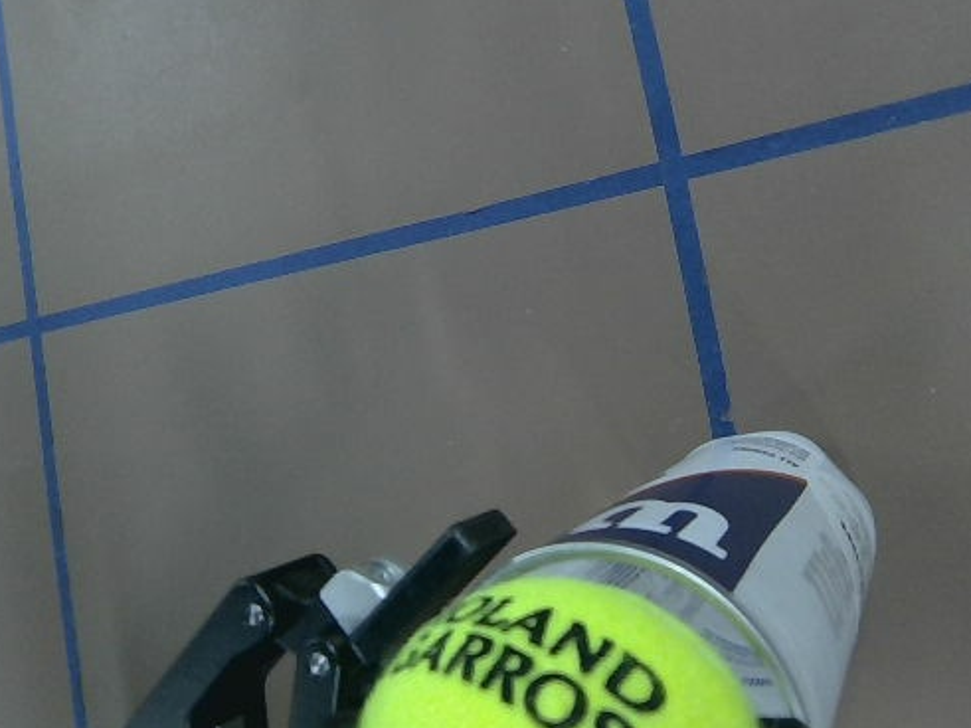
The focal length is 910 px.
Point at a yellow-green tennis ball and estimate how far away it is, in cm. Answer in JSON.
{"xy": [529, 655], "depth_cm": 12.6}
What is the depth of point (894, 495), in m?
0.342
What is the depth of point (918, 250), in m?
0.340
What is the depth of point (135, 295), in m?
0.518
